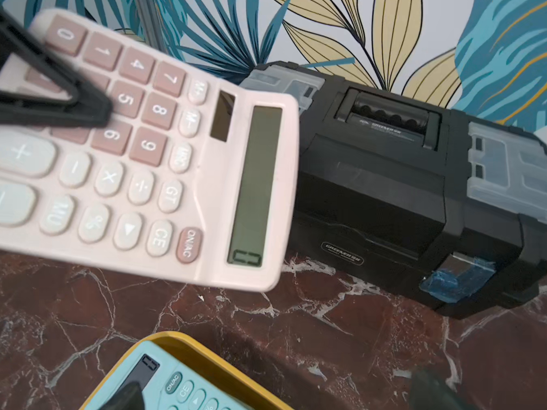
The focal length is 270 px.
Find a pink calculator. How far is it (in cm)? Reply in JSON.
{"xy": [159, 195], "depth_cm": 13.7}
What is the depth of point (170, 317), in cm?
37.2
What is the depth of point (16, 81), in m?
0.125
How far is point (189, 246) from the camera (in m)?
0.137
